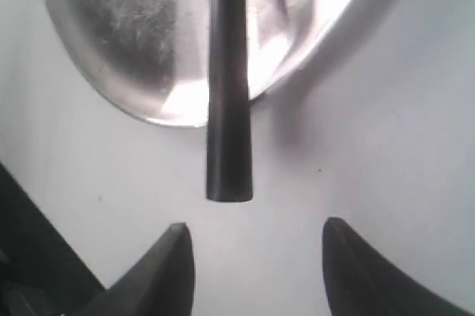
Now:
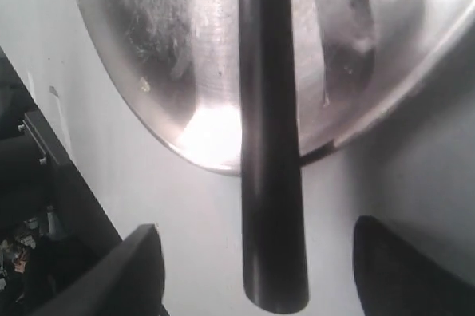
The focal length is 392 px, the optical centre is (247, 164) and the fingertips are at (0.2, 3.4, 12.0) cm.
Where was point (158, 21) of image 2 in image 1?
[123, 18]
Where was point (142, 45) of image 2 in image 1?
[105, 37]
